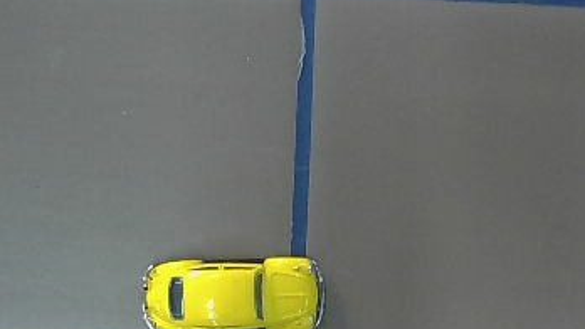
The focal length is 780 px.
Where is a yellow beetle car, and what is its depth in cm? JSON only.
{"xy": [274, 294], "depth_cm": 46.5}
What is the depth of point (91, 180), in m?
0.498
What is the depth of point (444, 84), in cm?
50.1
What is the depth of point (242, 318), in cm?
46.2
